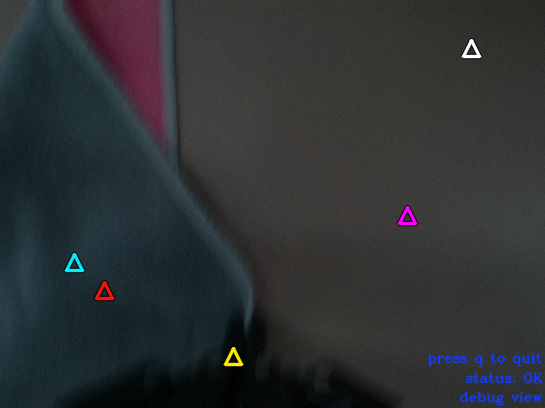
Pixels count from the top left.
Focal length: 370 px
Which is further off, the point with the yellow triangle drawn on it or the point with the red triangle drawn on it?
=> point with the red triangle drawn on it
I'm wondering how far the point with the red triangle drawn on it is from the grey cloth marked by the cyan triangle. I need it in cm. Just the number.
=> 1.7
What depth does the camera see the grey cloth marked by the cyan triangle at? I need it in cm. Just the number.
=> 14.9
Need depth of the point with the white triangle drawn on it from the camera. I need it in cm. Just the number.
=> 15.2
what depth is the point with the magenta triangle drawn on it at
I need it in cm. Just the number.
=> 15.4
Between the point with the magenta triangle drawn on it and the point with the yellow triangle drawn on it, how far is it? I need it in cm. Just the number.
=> 9.0
